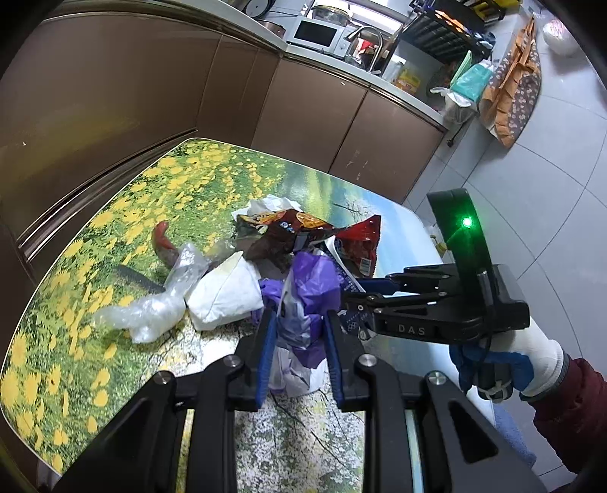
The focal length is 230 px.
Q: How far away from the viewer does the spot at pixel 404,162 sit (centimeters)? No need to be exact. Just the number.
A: 106
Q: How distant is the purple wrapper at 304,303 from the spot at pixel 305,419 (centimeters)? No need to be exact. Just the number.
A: 11
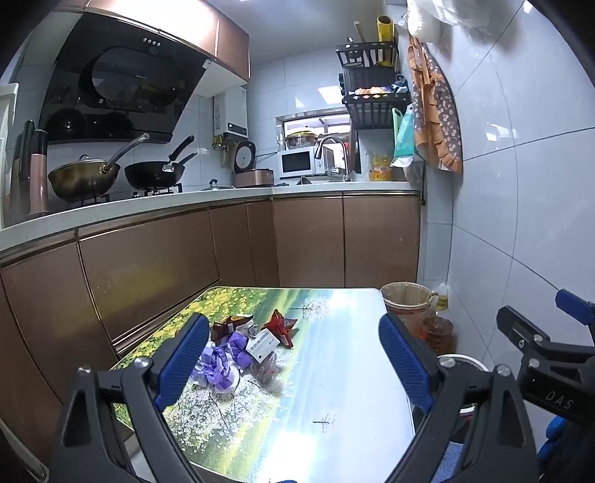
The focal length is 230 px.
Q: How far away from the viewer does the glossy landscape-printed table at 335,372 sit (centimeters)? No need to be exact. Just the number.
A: 36
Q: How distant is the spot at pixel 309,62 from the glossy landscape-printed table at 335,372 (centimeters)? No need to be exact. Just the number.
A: 229
